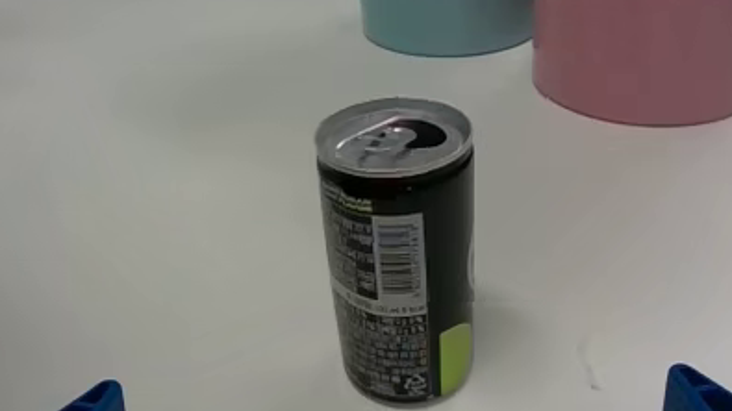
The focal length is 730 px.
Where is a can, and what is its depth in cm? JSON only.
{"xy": [397, 197], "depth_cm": 22.2}
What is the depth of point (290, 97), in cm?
51.1
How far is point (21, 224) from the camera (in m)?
0.393
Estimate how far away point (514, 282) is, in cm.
32.9
